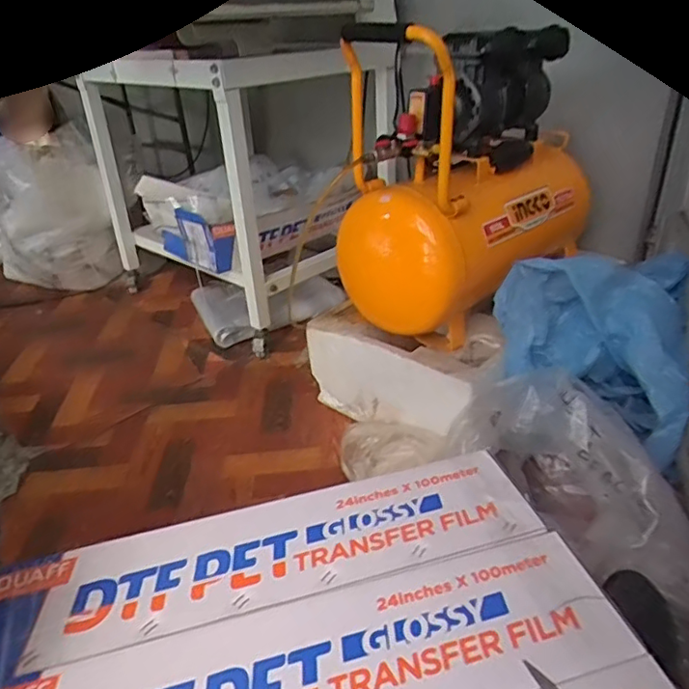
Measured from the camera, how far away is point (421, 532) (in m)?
0.676

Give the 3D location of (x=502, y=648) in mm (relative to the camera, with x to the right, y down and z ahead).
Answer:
(148, 286, 542)

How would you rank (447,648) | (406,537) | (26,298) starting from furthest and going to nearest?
(26,298) → (406,537) → (447,648)

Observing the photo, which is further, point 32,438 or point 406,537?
point 32,438

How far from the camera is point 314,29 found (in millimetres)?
1440

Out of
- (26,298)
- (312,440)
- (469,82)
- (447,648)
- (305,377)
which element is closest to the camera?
(447,648)

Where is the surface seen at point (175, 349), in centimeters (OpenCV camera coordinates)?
(-51.7, 1.6, 176.4)

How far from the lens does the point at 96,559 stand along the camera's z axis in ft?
2.217

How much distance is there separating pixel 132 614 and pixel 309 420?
0.845m

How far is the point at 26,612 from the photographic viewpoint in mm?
614

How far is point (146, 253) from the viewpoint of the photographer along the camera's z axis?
220.2cm

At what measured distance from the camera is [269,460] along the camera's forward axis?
128.1 centimetres

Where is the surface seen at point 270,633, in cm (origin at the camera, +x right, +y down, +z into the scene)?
(-7.4, 28.8, 57.5)

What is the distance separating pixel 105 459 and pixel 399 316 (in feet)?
2.438

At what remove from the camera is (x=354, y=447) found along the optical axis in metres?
1.154

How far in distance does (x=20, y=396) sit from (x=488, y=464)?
4.383ft

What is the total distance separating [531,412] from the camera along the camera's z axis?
3.529ft

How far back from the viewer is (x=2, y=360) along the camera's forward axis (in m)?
1.753

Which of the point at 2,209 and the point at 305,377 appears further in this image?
the point at 2,209

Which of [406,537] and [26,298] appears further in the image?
[26,298]

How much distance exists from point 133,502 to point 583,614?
915mm

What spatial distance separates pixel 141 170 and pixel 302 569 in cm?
180.4

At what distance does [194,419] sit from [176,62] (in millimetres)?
872
